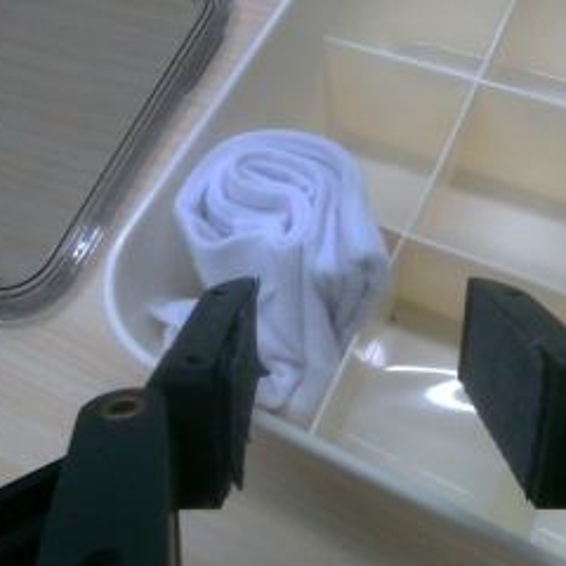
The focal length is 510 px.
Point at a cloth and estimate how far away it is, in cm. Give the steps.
Location: (286, 222)
Endpoints: (239, 135), (340, 356)
Apparent size = √((340 - 239)² + (356 - 135)²) = 243 px
True size ≈ 6.7 cm
Distance from the camera = focal length × true size / apparent size = 510 × 6.7 / 243 = 14.1 cm
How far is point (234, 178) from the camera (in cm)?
13.5
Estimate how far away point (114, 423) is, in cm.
6.4
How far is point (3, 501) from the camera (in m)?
0.06
